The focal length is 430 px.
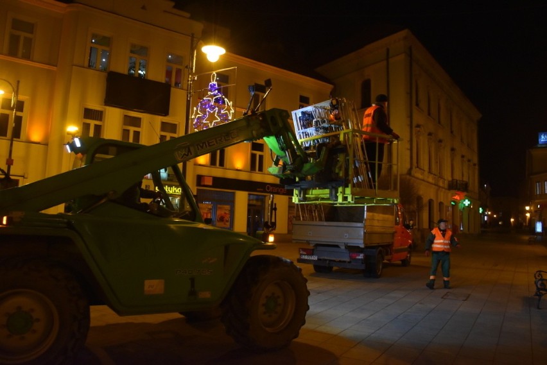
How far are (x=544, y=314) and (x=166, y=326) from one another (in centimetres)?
711

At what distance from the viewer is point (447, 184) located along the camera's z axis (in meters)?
41.6

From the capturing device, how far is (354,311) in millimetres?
8039

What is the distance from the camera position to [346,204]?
1045 centimetres

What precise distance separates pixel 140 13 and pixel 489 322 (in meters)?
20.6

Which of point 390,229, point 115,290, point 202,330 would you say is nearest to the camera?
point 115,290

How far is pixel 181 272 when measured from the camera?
4.64 meters

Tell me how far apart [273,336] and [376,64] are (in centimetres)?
3185

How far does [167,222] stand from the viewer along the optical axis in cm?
475

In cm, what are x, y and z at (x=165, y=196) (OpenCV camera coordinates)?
(-144, 19, 566)

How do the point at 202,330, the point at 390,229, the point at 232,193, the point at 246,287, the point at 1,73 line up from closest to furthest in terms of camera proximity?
the point at 246,287, the point at 202,330, the point at 390,229, the point at 1,73, the point at 232,193

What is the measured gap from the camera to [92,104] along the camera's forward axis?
20.3m

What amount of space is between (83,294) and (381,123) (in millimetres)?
7675

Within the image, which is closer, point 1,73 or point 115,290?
point 115,290

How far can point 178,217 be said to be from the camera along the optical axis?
5.27 meters

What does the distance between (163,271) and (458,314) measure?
237 inches

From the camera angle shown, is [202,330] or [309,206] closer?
[202,330]

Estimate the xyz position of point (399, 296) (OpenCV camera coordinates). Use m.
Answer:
(2.90, 2.63, 9.77)

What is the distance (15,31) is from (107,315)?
17.7 m

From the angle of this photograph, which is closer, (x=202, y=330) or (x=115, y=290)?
(x=115, y=290)

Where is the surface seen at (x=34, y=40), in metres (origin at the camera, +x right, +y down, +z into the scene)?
(-11.12, -6.61, 19.83)

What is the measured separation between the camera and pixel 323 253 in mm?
12641

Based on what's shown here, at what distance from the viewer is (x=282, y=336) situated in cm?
539
